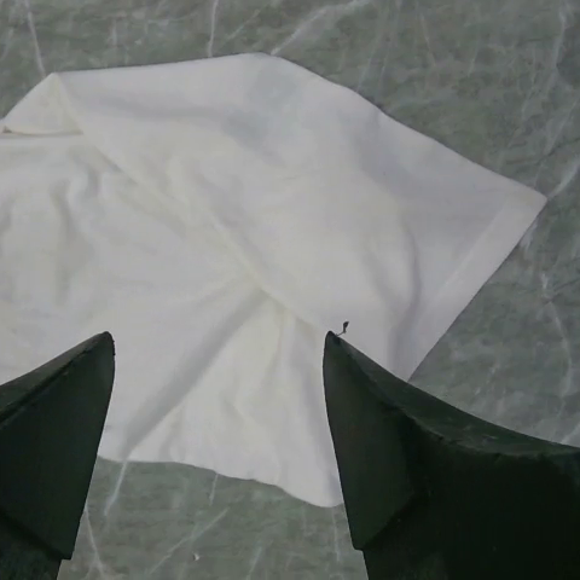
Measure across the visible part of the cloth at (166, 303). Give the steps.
Real size ≈ 31.2 cm
Edges: (136, 459), (214, 59)
Size in pixels = √((214 - 136)² + (459 - 59)²) = 408 px
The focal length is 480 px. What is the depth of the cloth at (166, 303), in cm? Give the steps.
Distance = focal length × real size / size in pixels = 480 × 31.2 / 408 = 36.7 cm
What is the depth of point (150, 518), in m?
0.389
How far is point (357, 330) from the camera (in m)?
0.335
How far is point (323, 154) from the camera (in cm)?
32.9
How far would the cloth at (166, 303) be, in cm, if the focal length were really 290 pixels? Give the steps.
Distance = focal length × real size / size in pixels = 290 × 31.2 / 408 = 22.2 cm
